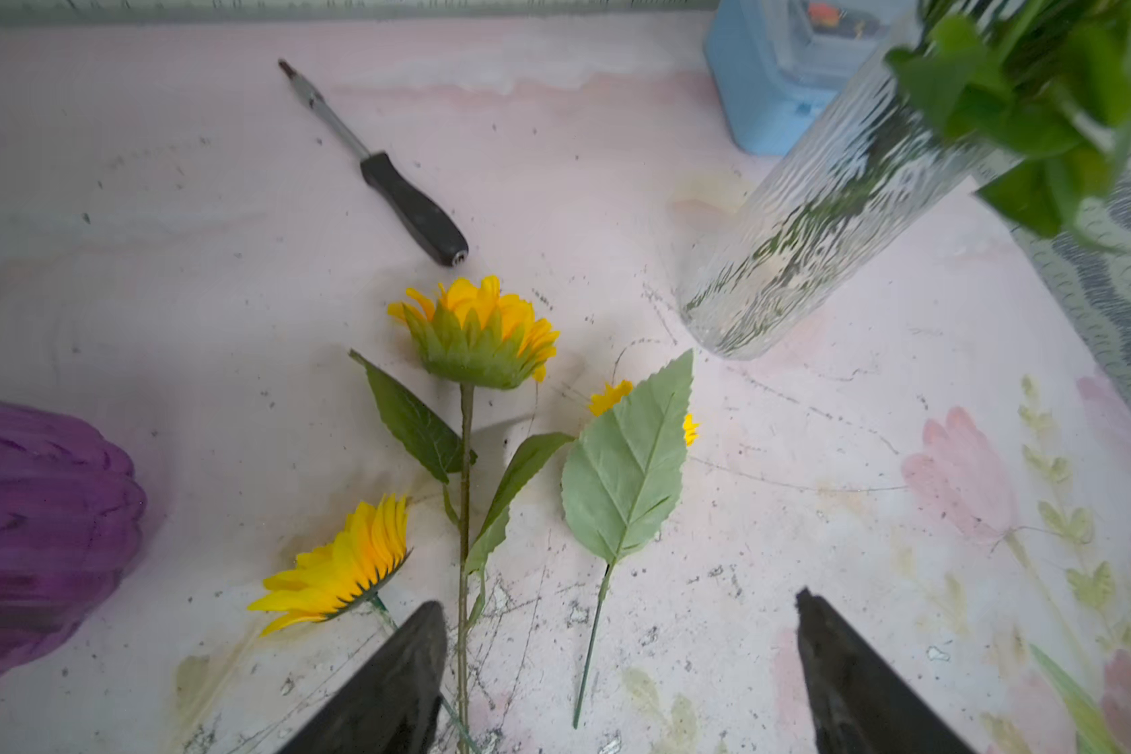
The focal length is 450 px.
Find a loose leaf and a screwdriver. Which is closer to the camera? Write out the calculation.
Loose leaf: at (630, 466), depth ≈ 24.8 cm
Screwdriver: at (406, 198), depth ≈ 29.1 cm
Depths: 24.8 < 29.1
Closer: loose leaf
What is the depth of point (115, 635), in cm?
20.3
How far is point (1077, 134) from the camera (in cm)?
14.5
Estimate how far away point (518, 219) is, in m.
0.331
